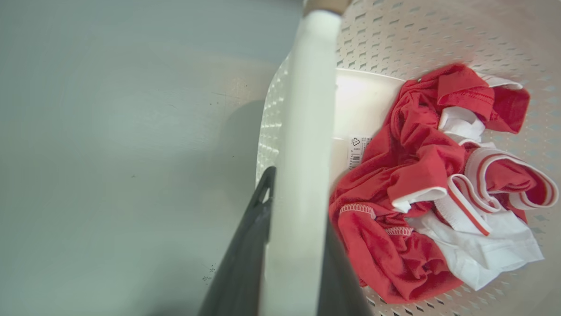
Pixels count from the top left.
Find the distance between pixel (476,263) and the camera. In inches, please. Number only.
6.1
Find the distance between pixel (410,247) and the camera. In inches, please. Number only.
6.6
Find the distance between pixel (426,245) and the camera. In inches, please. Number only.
6.6
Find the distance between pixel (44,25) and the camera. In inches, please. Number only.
5.8
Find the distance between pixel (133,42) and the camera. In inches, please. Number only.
6.5
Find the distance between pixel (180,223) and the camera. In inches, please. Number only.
7.0
